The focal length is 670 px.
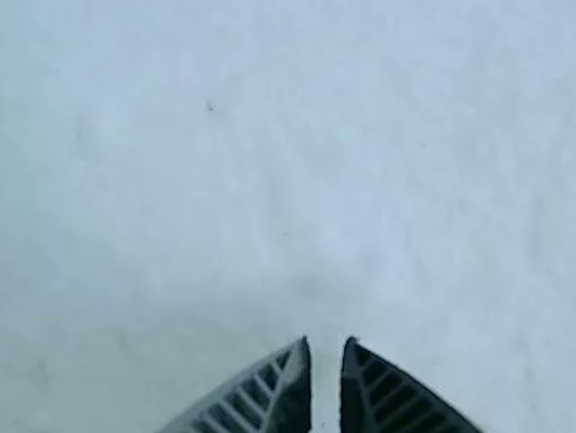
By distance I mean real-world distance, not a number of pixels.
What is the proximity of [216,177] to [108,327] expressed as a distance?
0.040m

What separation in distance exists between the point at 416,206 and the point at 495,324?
30mm

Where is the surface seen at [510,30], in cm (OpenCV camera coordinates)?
(4.9, -4.0, 14.6)

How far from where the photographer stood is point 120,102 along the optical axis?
155 millimetres

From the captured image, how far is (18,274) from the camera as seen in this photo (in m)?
0.154

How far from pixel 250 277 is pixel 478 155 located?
0.184 feet

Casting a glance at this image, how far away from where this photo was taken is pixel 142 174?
0.153 meters

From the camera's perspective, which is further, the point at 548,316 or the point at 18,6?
the point at 18,6

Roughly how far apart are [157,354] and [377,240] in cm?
5.4

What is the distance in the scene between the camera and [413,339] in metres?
0.142

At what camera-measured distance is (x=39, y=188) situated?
156 mm

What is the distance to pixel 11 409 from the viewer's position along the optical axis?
15.2 cm

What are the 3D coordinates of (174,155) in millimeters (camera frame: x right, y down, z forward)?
(-25, -13, 153)

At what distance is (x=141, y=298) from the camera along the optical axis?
15.0 centimetres

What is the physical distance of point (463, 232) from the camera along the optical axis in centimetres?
14.3

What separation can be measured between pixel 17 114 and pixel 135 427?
0.074 meters

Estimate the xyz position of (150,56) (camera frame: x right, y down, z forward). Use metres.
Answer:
(-0.030, -0.035, 0.155)

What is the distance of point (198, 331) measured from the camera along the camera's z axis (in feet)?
0.486

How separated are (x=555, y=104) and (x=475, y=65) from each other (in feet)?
0.063
